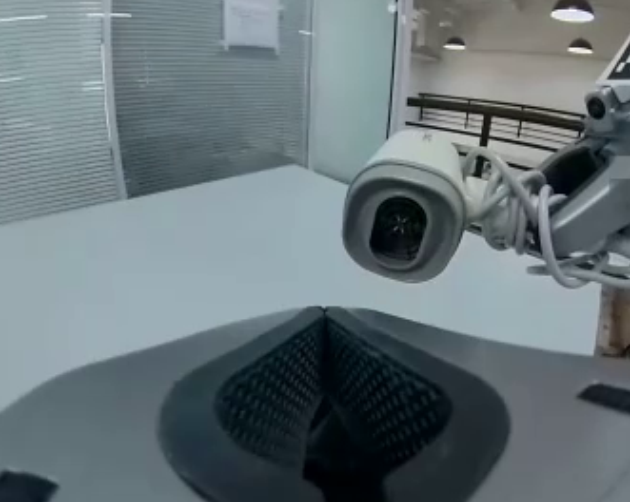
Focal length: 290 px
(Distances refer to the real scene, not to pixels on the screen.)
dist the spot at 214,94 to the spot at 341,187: 827 mm.
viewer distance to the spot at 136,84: 917 mm.
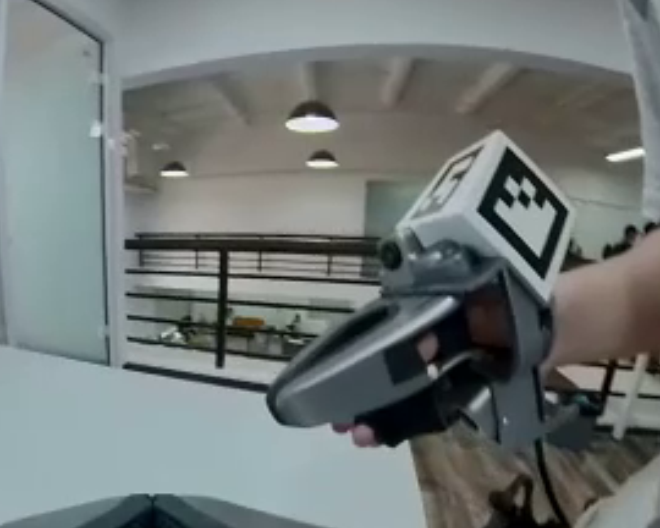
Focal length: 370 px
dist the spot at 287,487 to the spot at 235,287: 2573 mm.
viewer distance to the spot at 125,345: 2192 mm.
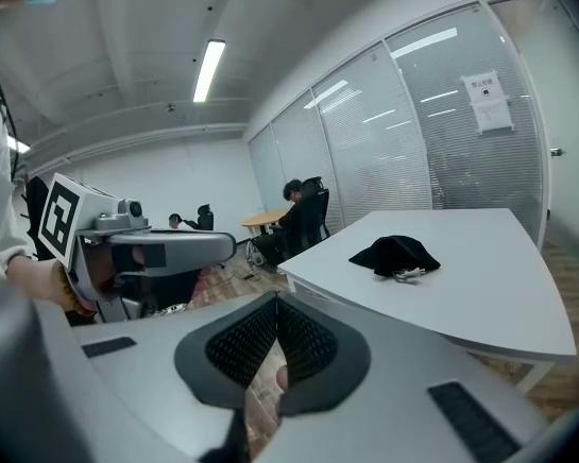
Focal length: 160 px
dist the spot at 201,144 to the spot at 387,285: 4000 mm.
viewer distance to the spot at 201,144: 3005 mm.
